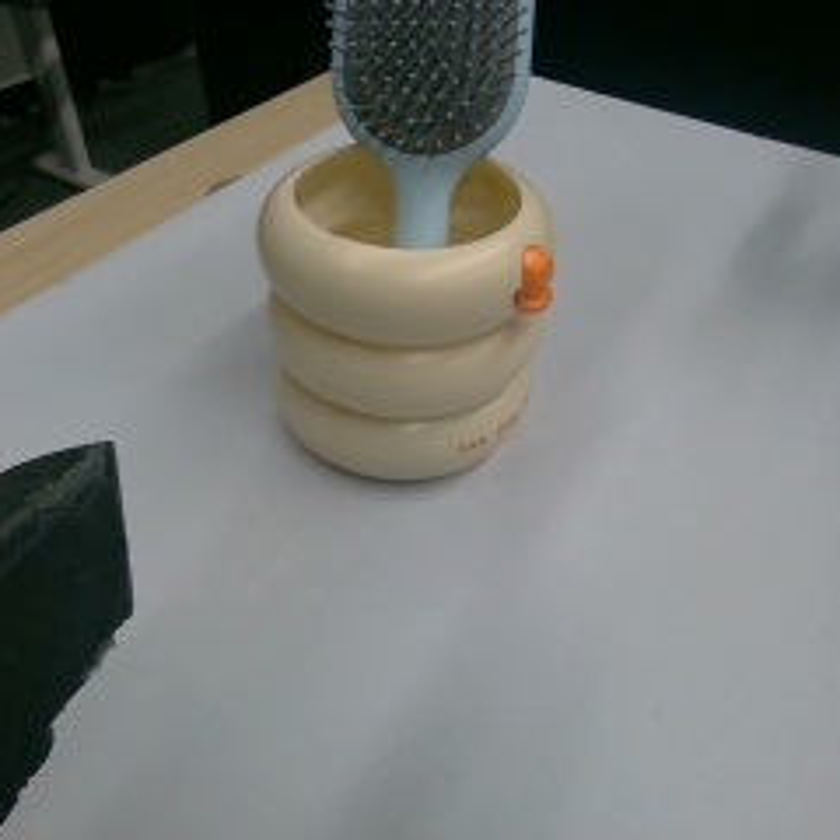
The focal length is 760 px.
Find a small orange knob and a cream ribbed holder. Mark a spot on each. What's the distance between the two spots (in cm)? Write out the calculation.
Small orange knob: pixel (537, 292), depth ≈ 24.7 cm
Cream ribbed holder: pixel (407, 327), depth ≈ 24.0 cm
Difference in the image plane ≈ 4.3 cm
Depth difference = 24.7 - 24.0 = 0.7 cm
Straight-line distance = √(difference in the image plane² + depth difference²) = √(4.3² + 0.7²) = 4.4 cm
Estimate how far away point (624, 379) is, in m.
0.353
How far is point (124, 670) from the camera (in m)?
0.237
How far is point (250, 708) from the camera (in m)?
0.231
